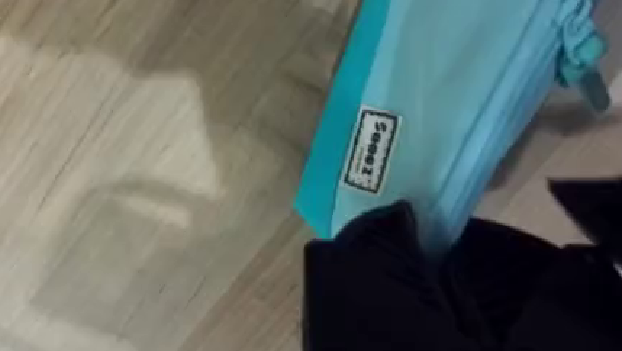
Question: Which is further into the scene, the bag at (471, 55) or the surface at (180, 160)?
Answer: the surface at (180, 160)

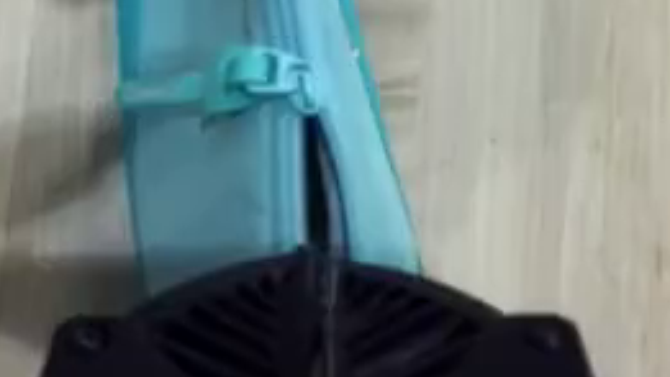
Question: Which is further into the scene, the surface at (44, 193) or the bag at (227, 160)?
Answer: the surface at (44, 193)

